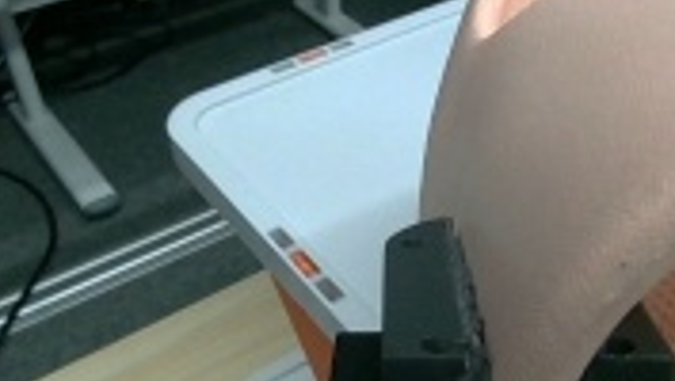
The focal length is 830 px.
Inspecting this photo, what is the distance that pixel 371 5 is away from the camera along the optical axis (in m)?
2.21

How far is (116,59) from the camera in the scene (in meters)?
2.03

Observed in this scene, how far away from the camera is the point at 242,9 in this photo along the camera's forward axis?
2.20 m

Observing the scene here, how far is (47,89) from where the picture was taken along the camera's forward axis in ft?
6.36

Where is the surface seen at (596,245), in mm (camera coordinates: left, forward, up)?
(-23, 72, -5)

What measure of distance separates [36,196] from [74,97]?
349 mm

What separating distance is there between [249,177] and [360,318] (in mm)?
75

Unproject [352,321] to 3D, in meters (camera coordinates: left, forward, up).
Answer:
(-0.004, 0.216, -0.035)

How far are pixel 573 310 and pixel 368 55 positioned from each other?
0.26m

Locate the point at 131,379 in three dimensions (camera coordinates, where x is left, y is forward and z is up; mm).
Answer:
(111, 457, -103)

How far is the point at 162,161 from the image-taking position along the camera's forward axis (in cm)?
170.5

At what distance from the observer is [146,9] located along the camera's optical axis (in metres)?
2.22

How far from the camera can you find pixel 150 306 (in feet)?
4.60

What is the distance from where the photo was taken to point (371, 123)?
0.29m

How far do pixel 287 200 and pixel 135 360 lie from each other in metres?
0.24

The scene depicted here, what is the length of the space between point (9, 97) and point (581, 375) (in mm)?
1957

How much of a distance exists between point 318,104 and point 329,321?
10.5cm

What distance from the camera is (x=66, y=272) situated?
1.48m
